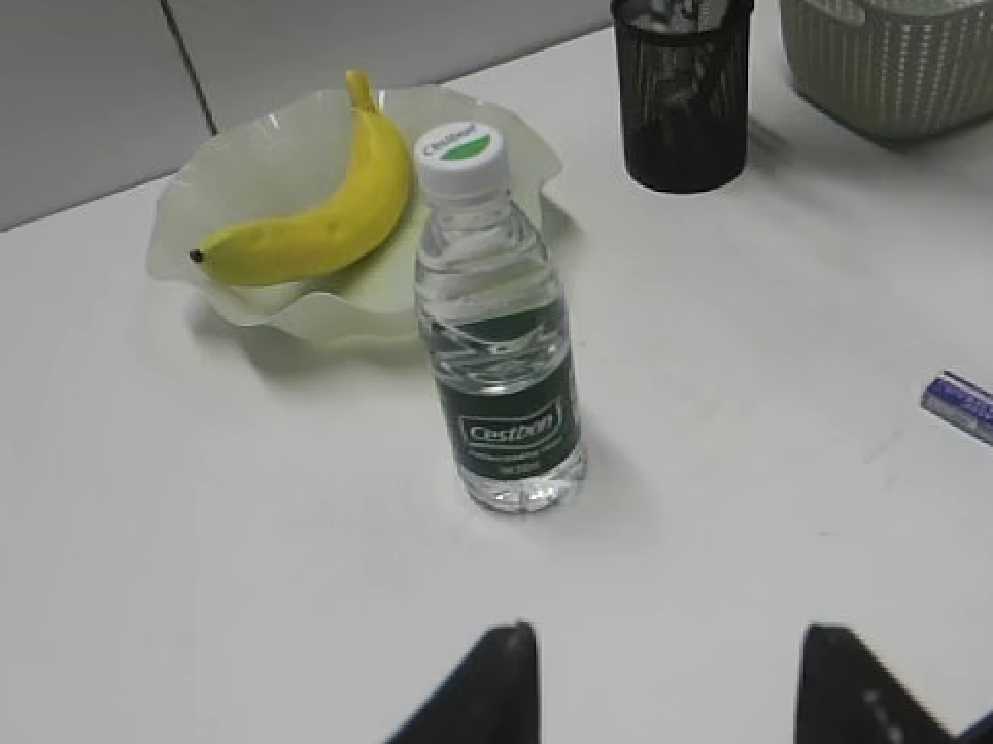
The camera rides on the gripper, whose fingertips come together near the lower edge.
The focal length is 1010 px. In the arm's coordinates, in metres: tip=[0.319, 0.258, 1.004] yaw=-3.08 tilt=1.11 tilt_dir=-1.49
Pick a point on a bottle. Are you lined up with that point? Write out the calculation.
Bottle: pixel (489, 297)
Spot straight below the gripper: below the picture
Gap right in the picture ≈ -0.064 m
Gap up in the picture ≈ 0.229 m
Picture right, in the arm's axes = (cos(yaw), sin(yaw)) = (cos(-3.08), sin(-3.08)) = (-0.998, -0.062)
Picture up, in the arm's axes = (-sin(yaw), cos(yaw)) = (0.062, -0.998)
Move = gap right × picture right + gap up × picture up = -0.064 × (-0.998, -0.062) + 0.229 × (0.062, -0.998) = (0.078, -0.225) m
New position = tip + move = (0.319, 0.258) + (0.078, -0.225) = (0.397, 0.033) m
Distance to move = √(0.078² + (-0.225)²) = 0.238 m
Lined up (within 0.02 m)? 0.238 ≥ 0.02, so no
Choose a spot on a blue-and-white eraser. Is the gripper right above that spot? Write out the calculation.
Blue-and-white eraser: pixel (952, 396)
Spot straight below the gripper: below the picture
Gap right in the picture ≈ 0.134 m
Gap up in the picture ≈ 0.278 m
Picture right, in the arm's axes = (cos(yaw), sin(yaw)) = (cos(-3.08), sin(-3.08)) = (-0.998, -0.062)
Picture up, in the arm's axes = (-sin(yaw), cos(yaw)) = (0.062, -0.998)
Move = gap right × picture right + gap up × picture up = 0.134 × (-0.998, -0.062) + 0.278 × (0.062, -0.998) = (-0.116, -0.286) m
New position = tip + move = (0.319, 0.258) + (-0.116, -0.286) = (0.203, -0.028) m
Distance to move = √((-0.116)² + (-0.286)²) = 0.309 m
Lined up (within 0.02 m)? 0.309 ≥ 0.02, so no
